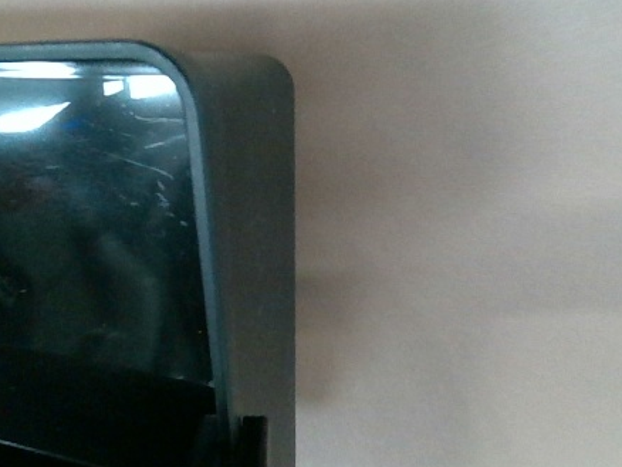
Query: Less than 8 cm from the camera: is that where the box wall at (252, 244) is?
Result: no
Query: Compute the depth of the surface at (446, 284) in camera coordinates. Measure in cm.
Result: about 23.7 cm
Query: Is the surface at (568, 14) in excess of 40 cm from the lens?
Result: no
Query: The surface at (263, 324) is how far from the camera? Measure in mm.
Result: about 163 mm
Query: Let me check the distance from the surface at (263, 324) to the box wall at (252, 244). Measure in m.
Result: about 0.028 m
